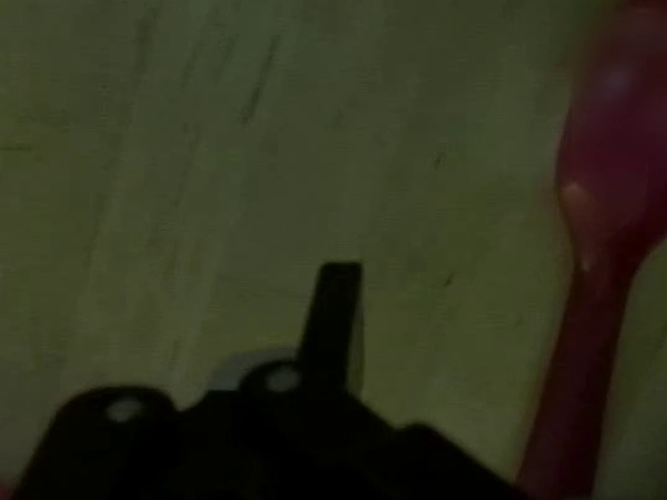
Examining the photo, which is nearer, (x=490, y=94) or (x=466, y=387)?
(x=490, y=94)

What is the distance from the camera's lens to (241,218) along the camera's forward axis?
16.8 centimetres

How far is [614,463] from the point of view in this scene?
202mm

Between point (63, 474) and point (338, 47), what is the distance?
85mm

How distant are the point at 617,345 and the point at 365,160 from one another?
6.9 centimetres

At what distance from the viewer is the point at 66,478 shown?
10.1 cm

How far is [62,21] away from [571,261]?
0.103 metres

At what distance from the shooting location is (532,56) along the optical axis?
6.26 inches

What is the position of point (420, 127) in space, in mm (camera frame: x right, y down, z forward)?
(16, -22, 163)

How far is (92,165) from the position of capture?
16.1 cm

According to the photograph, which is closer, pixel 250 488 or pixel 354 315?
pixel 250 488

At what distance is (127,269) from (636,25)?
0.332ft

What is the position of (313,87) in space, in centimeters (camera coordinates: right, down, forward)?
(-0.3, -2.8, 15.8)

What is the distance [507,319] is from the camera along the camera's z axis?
0.600ft

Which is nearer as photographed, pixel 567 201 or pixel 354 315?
pixel 354 315

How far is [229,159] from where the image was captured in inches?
6.41

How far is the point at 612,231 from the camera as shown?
0.170 meters
